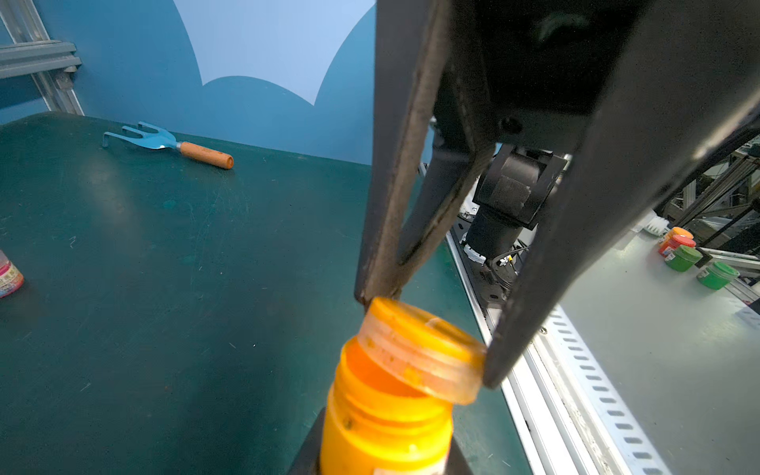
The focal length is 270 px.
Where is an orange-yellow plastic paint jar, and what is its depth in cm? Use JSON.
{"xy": [389, 424], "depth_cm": 6.0}
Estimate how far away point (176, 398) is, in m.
0.194
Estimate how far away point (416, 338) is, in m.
0.062
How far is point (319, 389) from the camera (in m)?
0.218
